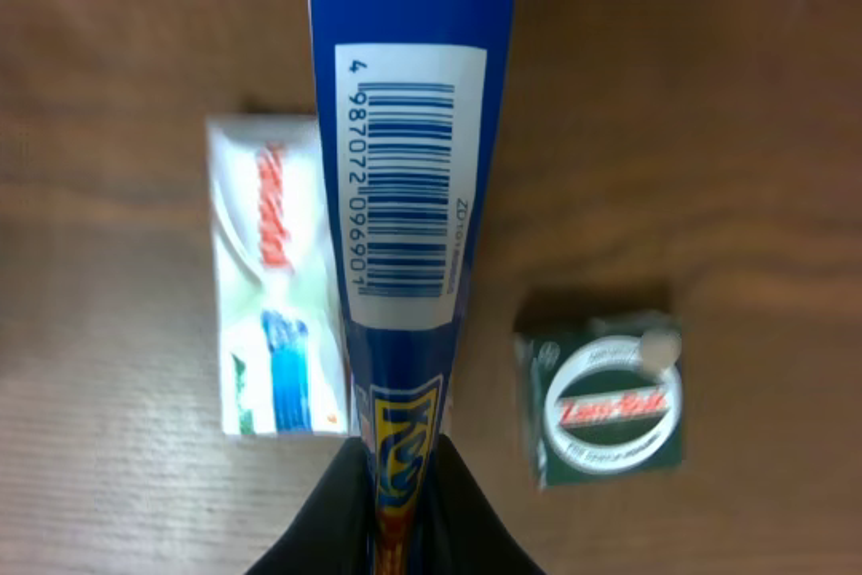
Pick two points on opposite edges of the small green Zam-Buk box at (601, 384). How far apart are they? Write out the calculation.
Physical span ~ 6.4 cm
Opposite edges: (593, 319), (614, 474)
Apparent span = sqrt((614 - 593)**2 + (474 - 319)**2) = 156 px
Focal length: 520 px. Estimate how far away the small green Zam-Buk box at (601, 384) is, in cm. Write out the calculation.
Depth = focal length * physical span / apparent span = 520 * 6.4 / 156 = 21.3 cm
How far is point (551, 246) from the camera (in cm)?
22.5
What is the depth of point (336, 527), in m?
0.06
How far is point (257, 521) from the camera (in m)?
0.24
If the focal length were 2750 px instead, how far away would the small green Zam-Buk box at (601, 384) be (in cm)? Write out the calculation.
Depth = focal length * physical span / apparent span = 2750 * 6.4 / 156 = 112.8 cm
